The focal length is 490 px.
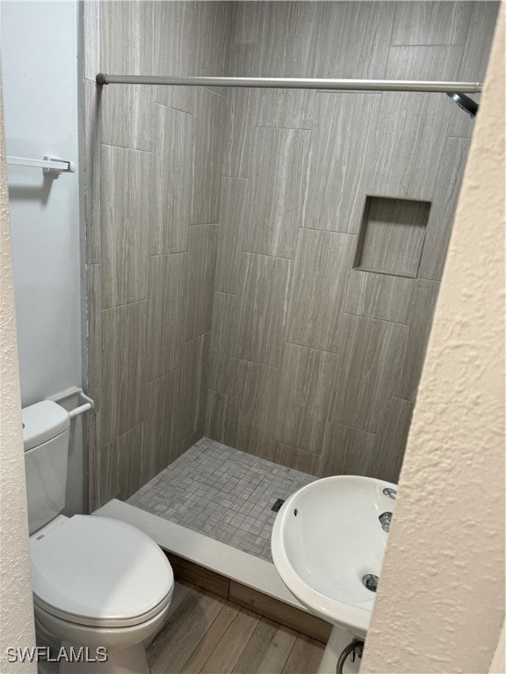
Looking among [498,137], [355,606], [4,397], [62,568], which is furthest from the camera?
[62,568]

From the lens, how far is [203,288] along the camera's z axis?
2.57 metres

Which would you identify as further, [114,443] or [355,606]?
[114,443]

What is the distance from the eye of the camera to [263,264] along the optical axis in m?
2.50

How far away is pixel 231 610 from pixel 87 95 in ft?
6.47

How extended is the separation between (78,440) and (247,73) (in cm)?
184

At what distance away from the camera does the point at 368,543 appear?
53.7 inches

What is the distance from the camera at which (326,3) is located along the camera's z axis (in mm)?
2090

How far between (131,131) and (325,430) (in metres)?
1.69

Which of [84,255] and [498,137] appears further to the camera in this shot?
[84,255]

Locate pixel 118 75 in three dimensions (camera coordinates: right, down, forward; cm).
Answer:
(-47, -90, 168)

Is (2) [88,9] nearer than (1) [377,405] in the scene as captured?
Yes

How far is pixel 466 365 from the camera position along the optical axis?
1.31 ft

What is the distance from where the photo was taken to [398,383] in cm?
233

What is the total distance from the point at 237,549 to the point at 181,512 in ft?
1.23

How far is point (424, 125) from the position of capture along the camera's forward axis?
6.64 ft

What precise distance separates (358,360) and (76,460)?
4.46 ft

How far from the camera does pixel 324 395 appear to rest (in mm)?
2531

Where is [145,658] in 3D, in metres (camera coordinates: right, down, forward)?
(-0.35, 1.06, 1.60)

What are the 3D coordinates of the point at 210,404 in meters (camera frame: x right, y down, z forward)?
(-0.25, 0.39, 2.86)

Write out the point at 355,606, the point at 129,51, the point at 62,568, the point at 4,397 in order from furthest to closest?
the point at 129,51 → the point at 62,568 → the point at 355,606 → the point at 4,397

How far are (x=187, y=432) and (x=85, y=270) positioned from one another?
1259 millimetres

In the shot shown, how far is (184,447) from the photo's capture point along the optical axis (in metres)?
2.75
